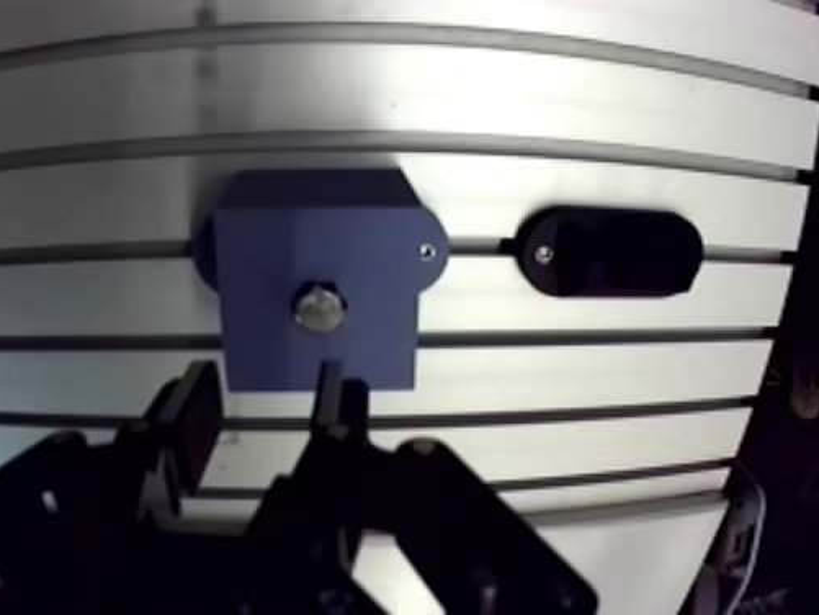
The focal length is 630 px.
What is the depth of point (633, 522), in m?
0.38
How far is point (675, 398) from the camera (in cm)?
34.9
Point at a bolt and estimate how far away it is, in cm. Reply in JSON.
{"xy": [321, 305], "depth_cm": 22.4}
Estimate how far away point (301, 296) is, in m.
0.22
